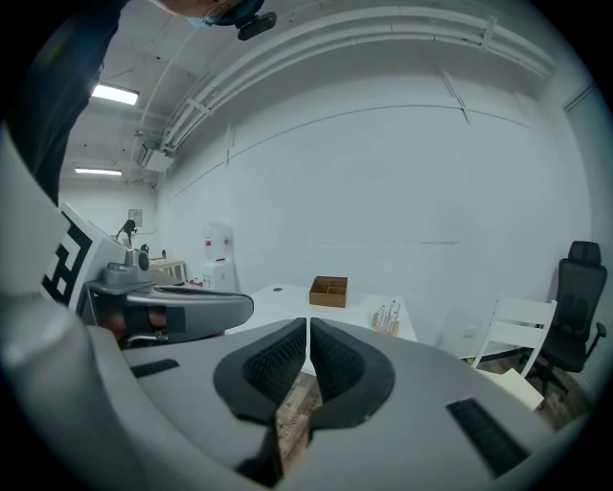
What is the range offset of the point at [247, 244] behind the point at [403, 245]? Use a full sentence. The additional distance from the camera to the point at [247, 244], beyond the point at [403, 245], is 60 cm.
